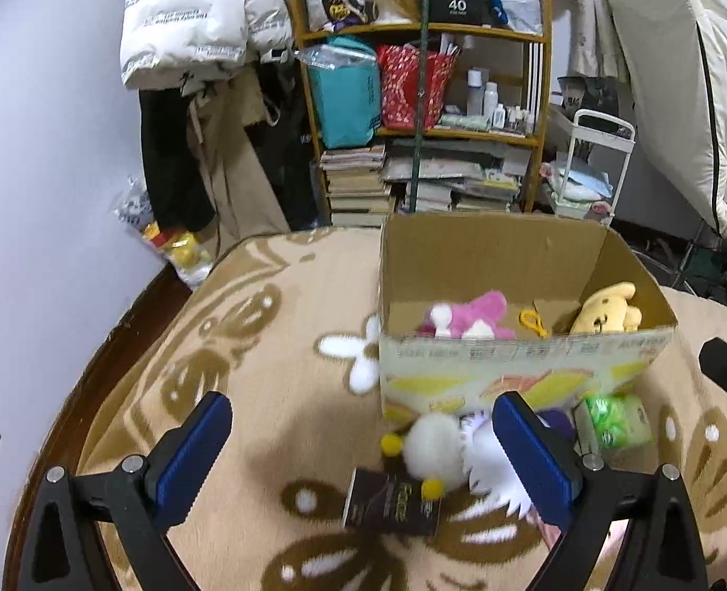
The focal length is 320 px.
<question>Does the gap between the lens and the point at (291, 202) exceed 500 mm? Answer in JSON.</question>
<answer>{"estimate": true}</answer>
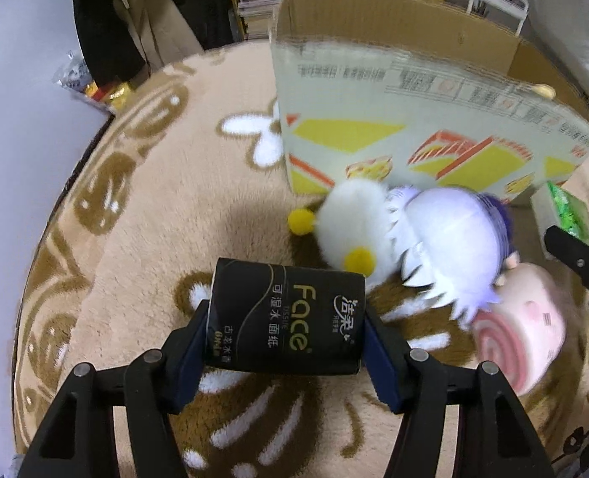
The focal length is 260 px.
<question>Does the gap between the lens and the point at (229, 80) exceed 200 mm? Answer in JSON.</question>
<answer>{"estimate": true}</answer>
